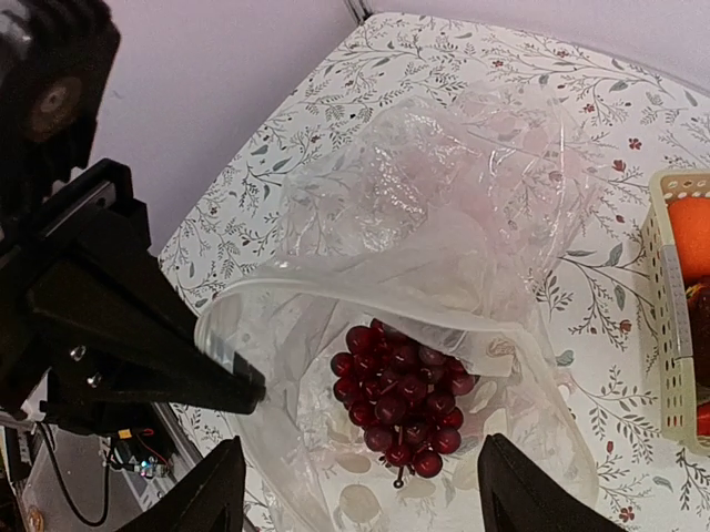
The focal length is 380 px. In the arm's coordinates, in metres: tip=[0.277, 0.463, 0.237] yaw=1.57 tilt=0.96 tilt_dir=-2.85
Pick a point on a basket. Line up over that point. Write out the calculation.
Basket: pixel (673, 185)
Where the gripper would land: (467, 438)
Error right in the picture ≈ 0.210 m
Error up in the picture ≈ 0.158 m
Picture right, in the arm's axes = (cos(yaw), sin(yaw)) = (cos(1.57), sin(1.57)) = (0.001, 1.000)
Picture up, in the arm's axes = (-sin(yaw), cos(yaw)) = (-1.000, 0.001)
Move = error right · picture right + error up · picture up = 0.210 · (0.001, 1.000) + 0.158 · (-1.000, 0.001) = (-0.158, 0.210) m
Goal = tip + move = (0.277, 0.463) + (-0.158, 0.210) = (0.119, 0.673) m
Distance to move = √((-0.158)² + 0.210²) = 0.263 m
Lined up before the move (within 0.02 m)? 0.263 ≥ 0.02, so no
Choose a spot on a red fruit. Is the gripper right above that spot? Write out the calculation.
Red fruit: pixel (447, 438)
Where the gripper would land: (467, 438)
Error right in the picture ≈ -0.006 m
Error up in the picture ≈ 0.002 m
Picture right, in the arm's axes = (cos(yaw), sin(yaw)) = (cos(1.57), sin(1.57)) = (0.001, 1.000)
Picture up, in the arm's axes = (-sin(yaw), cos(yaw)) = (-1.000, 0.001)
Move = error right · picture right + error up · picture up = -0.006 · (0.001, 1.000) + 0.002 · (-1.000, 0.001) = (-0.002, -0.006) m
Goal = tip + move = (0.277, 0.463) + (-0.002, -0.006) = (0.275, 0.457) m
Distance to move = √((-0.002)² + (-0.006)²) = 0.006 m
Lined up (within 0.02 m)? 0.006 < 0.02, so yes
